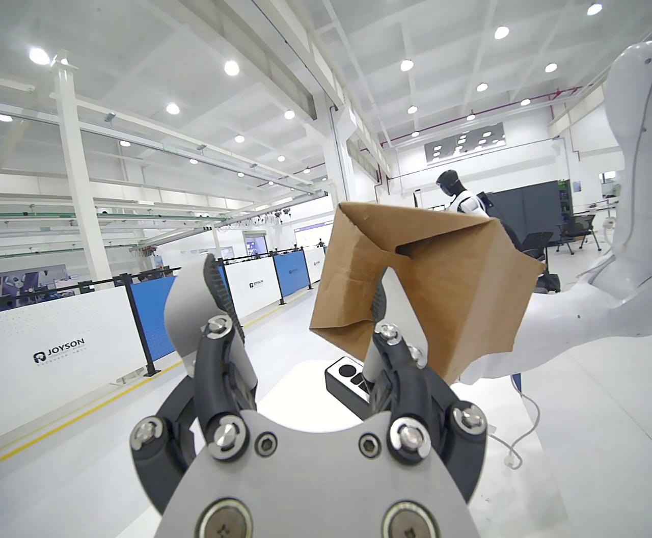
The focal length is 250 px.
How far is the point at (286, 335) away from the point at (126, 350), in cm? 169.1 cm
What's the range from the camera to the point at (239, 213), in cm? 719.8 cm
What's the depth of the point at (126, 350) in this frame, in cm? 236.3 cm
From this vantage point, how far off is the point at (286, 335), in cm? 310.5 cm
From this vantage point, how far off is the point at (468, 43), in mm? 4320 mm
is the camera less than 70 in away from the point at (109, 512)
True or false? true
